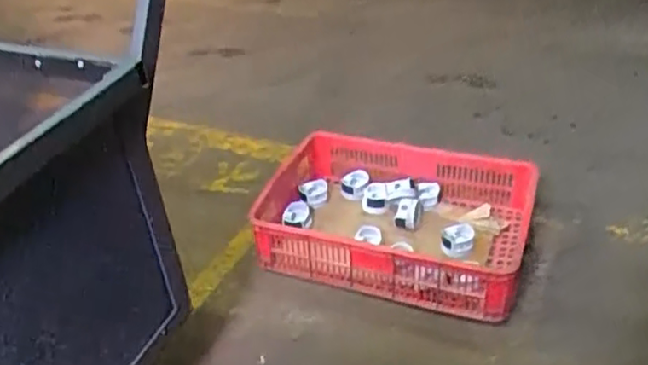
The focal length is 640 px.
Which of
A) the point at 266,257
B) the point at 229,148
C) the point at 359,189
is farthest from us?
the point at 229,148

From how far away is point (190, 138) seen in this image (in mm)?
1884

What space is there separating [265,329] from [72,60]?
70.3 centimetres

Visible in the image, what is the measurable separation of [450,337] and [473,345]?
0.05 metres

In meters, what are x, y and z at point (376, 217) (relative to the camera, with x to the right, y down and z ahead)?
(0.135, 0.089, 1.638)

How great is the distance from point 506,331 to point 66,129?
0.92 meters

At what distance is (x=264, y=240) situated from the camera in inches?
56.45

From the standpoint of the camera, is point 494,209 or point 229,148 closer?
point 494,209

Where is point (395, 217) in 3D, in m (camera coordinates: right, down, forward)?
(0.180, 0.088, 1.611)

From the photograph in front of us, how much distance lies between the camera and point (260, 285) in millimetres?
1419

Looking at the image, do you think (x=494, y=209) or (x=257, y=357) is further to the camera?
(x=494, y=209)

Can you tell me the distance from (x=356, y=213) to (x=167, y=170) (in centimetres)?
55.0

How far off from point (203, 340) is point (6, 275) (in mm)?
495

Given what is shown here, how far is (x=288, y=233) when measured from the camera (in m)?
1.42

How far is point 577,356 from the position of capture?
4.011ft

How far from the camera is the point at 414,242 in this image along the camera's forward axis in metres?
1.54

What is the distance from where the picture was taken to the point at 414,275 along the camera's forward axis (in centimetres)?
138.7

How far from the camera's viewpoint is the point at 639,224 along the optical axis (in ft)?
5.00

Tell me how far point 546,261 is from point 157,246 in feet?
3.06

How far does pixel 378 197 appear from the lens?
64.35 inches

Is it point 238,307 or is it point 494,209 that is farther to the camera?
point 494,209

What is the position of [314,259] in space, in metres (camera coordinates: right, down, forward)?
(-0.022, 0.176, 1.446)

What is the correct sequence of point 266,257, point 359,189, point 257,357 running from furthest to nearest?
point 359,189 > point 266,257 > point 257,357
